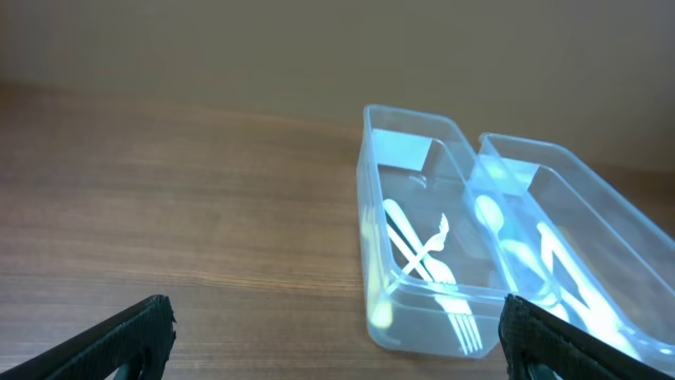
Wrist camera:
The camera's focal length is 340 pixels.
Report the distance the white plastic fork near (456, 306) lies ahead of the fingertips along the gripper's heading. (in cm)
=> Still 11.3 cm.
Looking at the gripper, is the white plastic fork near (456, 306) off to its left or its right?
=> From what I can see, right.
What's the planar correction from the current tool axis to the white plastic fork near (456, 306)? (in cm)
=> The gripper should go 8.5 cm right and 11.0 cm down.
